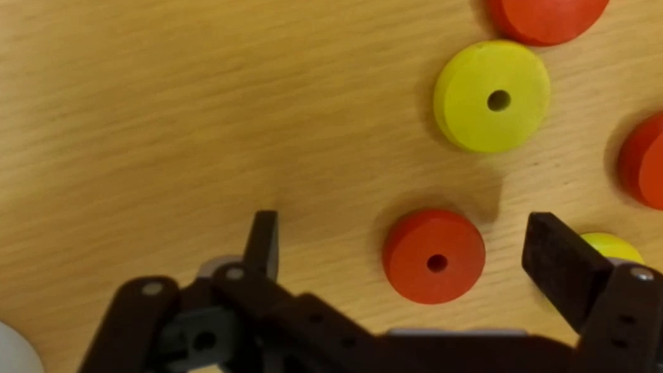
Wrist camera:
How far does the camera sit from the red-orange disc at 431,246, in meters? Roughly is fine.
0.16 m.

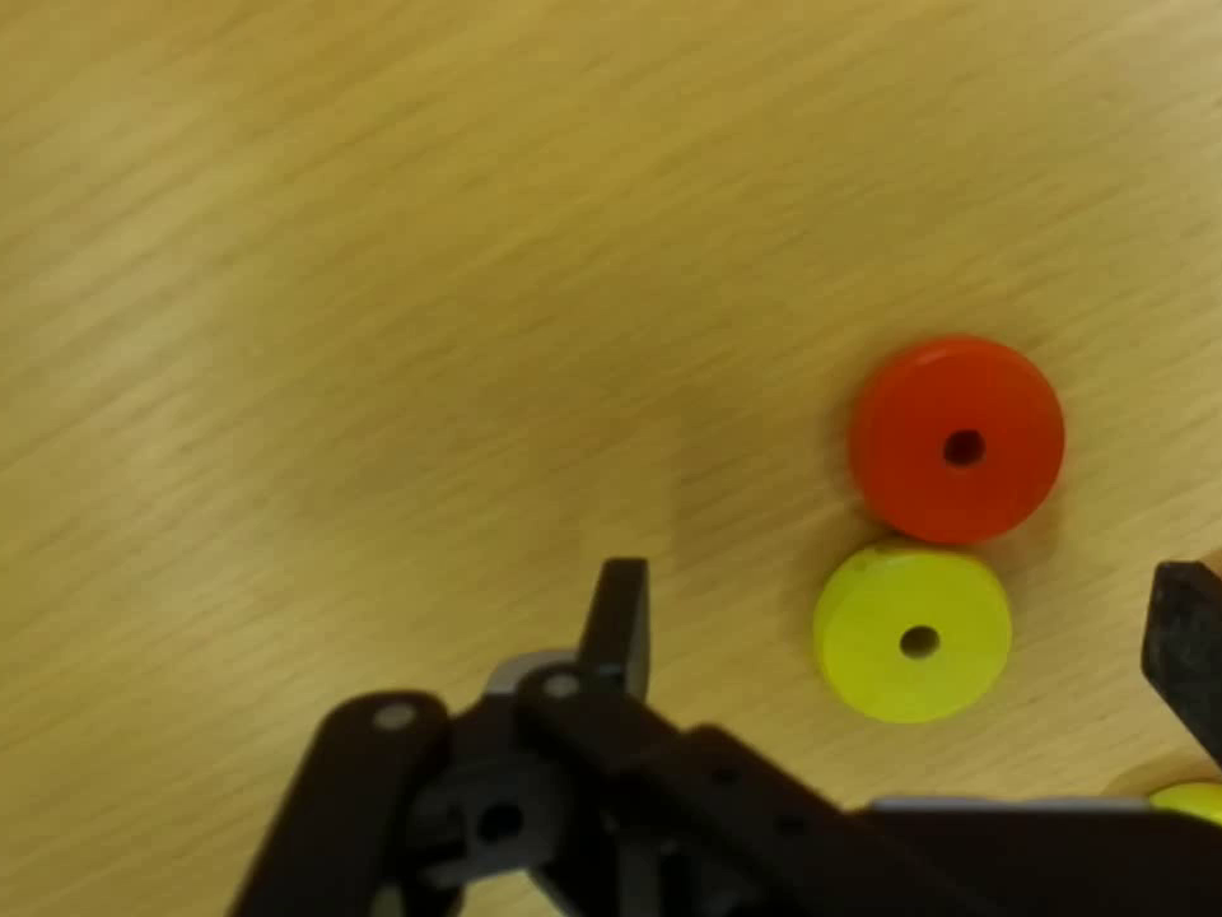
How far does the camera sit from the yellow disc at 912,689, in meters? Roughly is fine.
0.18 m.

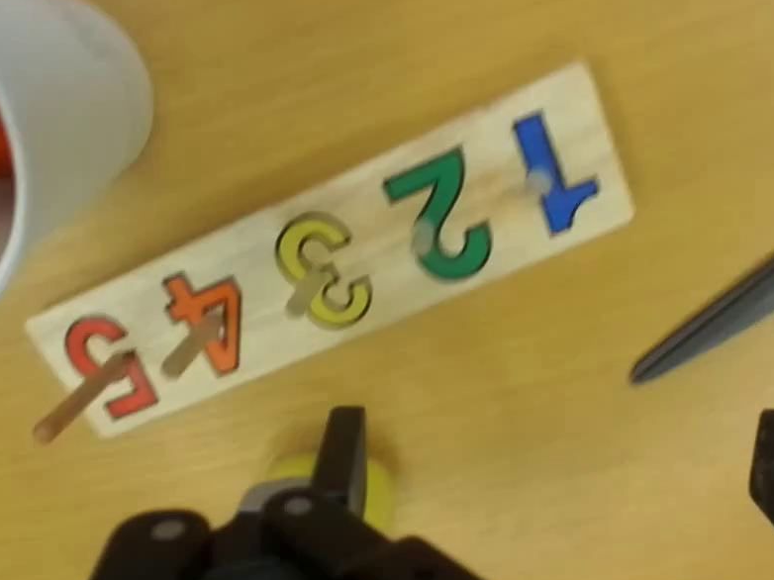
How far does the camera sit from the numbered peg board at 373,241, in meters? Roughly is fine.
0.25 m.

